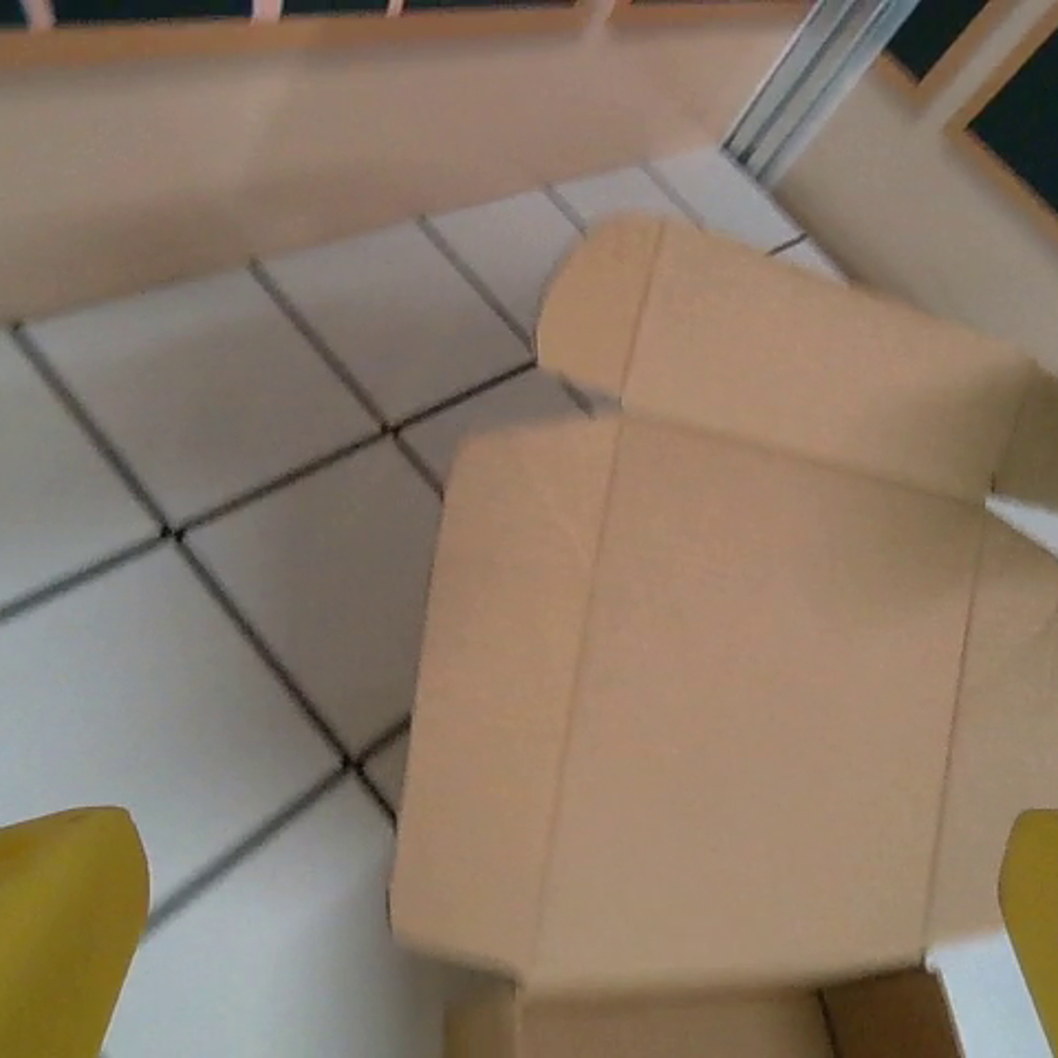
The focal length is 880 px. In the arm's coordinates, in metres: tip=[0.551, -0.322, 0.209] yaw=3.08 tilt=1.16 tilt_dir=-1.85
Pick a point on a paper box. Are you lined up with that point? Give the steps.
Paper box: pixel (754, 684)
Spot straight below the gripper: (248, 1045)
Offset right in the picture ≈ 0.106 m
Offset up in the picture ≈ 0.087 m
Picture right, in the arm's axes = (cos(yaw), sin(yaw)) = (cos(3.08), sin(3.08)) = (-0.998, 0.062)
Picture up, in the arm's axes = (-sin(yaw), cos(yaw)) = (-0.062, -0.998)
Move = offset right × picture right + offset up × picture up = 0.106 × (-0.998, 0.062) + 0.087 × (-0.062, -0.998) = (-0.111, -0.080) m
Goal = tip + move = (0.551, -0.322) + (-0.111, -0.080) = (0.440, -0.402) m
Length of the move = √((-0.111)² + (-0.080)²) = 0.137 m
Lined up (within 0.02 m)? 0.137 ≥ 0.02, so no
